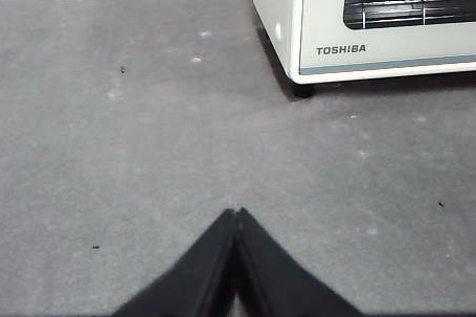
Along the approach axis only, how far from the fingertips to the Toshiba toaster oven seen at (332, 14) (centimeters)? Roughly 27.9 cm.
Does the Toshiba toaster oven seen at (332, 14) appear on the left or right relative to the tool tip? Right, judging by the image.
